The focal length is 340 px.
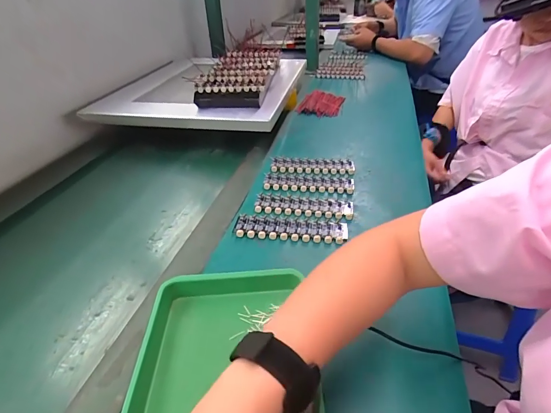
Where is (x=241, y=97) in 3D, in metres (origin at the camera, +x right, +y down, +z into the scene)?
(-0.069, -0.230, 0.730)

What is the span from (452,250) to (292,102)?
0.763 m

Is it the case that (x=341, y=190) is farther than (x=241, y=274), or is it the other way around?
(x=341, y=190)

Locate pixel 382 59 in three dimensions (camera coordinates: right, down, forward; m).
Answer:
(0.412, -0.566, 1.286)

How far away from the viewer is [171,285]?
1.307 feet

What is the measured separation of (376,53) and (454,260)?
1.303m

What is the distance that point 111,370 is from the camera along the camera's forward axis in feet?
1.127

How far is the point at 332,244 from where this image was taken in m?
0.479

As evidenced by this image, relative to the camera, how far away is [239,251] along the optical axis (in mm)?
467

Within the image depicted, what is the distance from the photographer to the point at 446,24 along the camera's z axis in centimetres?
116.6

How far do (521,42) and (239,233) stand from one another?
0.743 meters

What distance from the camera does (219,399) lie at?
0.222m

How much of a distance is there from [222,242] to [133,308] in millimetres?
136

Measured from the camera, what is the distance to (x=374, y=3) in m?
2.222

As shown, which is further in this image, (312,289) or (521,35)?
(521,35)

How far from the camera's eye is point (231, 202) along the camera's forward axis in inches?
21.94

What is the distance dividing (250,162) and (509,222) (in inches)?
20.79

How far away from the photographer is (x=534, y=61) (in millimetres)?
642

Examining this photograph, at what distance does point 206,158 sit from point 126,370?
0.498m

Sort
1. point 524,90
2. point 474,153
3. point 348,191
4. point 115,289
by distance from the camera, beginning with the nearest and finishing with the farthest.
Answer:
point 115,289, point 348,191, point 524,90, point 474,153

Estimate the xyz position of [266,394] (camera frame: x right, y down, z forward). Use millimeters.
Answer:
(-5, 118, 216)

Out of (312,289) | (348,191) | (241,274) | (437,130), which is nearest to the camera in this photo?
(312,289)

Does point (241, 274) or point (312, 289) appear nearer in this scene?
point (312, 289)
